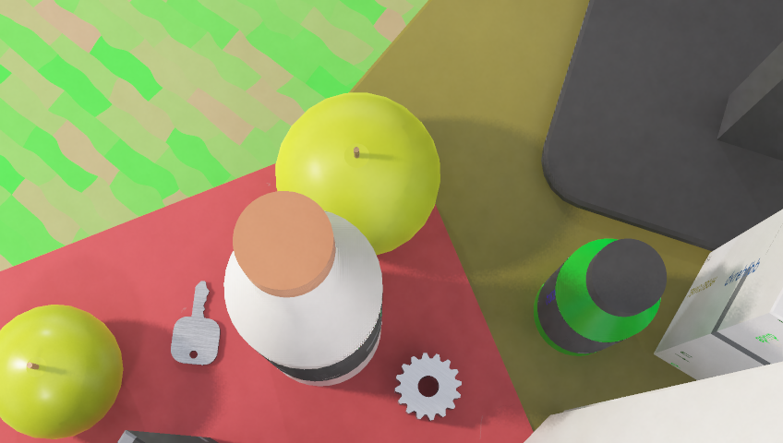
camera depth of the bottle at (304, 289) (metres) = 0.340
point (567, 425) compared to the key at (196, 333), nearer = point (567, 425)
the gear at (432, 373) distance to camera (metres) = 0.539
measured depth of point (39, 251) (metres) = 1.204
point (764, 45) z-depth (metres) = 0.585
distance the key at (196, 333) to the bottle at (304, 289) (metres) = 0.231
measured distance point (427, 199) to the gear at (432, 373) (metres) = 0.085
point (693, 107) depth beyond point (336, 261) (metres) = 0.212
